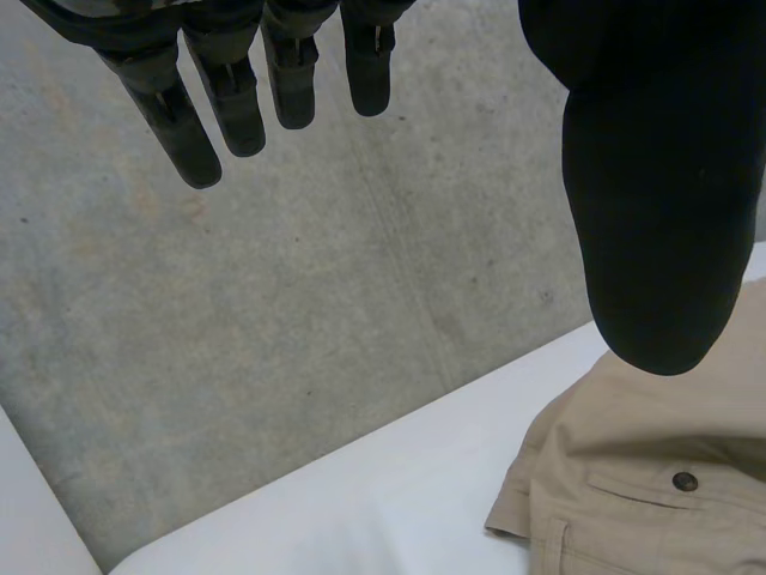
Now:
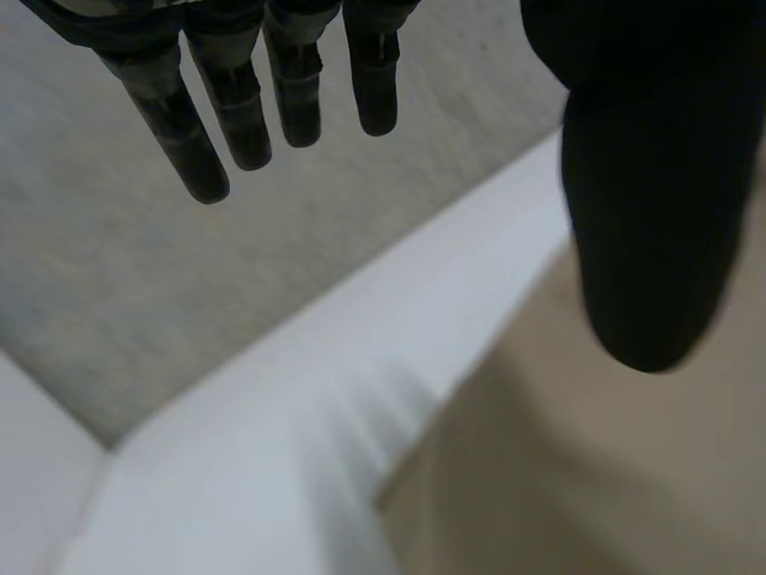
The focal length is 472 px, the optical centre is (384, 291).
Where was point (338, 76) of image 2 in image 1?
[353, 295]
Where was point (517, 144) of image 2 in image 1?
[496, 358]
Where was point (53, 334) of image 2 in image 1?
[86, 467]
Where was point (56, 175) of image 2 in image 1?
[122, 347]
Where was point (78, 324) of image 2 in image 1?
[107, 461]
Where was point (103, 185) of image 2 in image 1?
[155, 358]
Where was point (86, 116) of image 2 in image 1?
[155, 308]
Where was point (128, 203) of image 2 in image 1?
[170, 373]
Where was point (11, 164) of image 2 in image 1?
[93, 337]
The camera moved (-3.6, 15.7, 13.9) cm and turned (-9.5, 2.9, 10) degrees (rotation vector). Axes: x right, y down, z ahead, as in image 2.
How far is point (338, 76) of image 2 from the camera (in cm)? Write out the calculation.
In image 1: (353, 295)
Lens distortion: small
Corrected for the turn = (353, 295) rotated by (9.5, -2.9, -10) degrees = (323, 224)
Parallax in y = 224 − 76 = 148 px
Pixels from centre = 224 − 291 = -67 px
Depth = (focal length × move down − pixels from centre × move ahead) ÷ parallax = (472 × 15.7 − (-67) × 13.9) ÷ 148 = (7410.4 − (-931.3)) ÷ 148 = 8341.7 ÷ 148 = 56.4 cm
